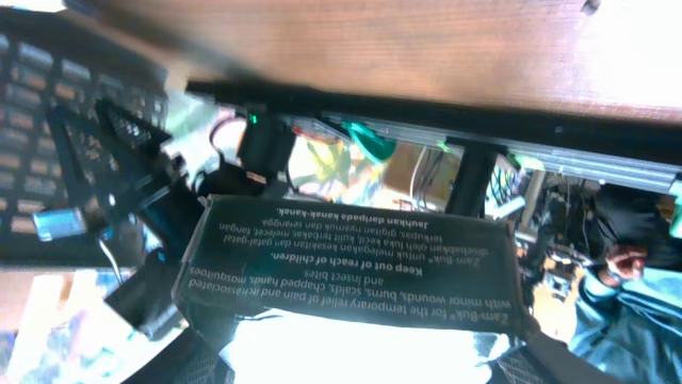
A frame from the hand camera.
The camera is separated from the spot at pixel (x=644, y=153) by 7.0 inches.
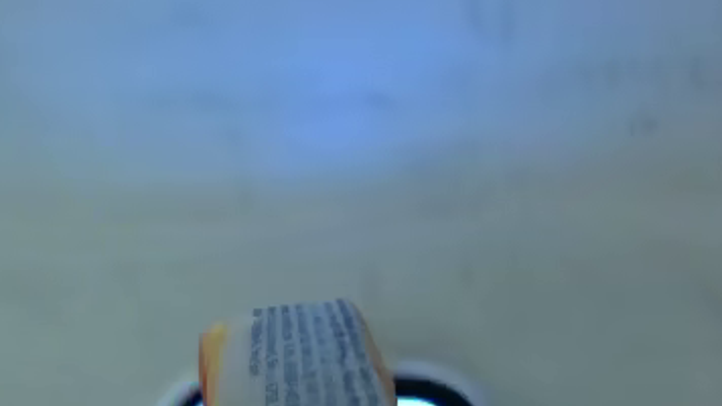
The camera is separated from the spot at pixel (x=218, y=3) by 6.6 inches.
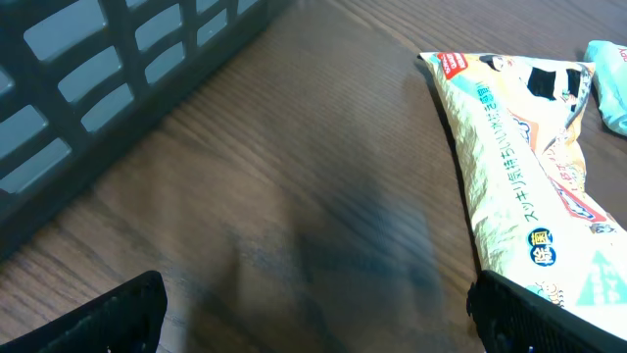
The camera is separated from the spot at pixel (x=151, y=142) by 7.4 inches.
